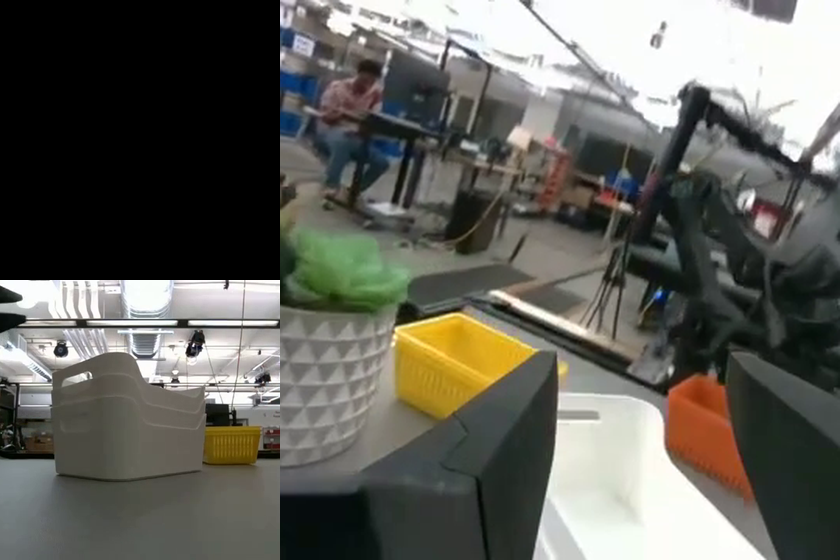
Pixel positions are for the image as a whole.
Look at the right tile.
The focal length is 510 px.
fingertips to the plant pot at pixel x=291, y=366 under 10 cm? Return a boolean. False
